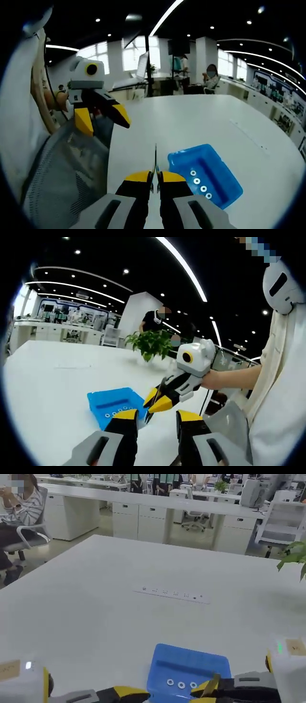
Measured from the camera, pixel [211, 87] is 1.7 m away.
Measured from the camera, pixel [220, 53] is 3.3 m away.
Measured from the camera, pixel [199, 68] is 3.4 m away.
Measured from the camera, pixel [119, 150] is 0.3 m away.
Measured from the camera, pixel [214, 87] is 1.7 m away.
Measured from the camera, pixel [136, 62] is 3.6 m away.
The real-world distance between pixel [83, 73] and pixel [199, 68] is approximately 4.4 m.
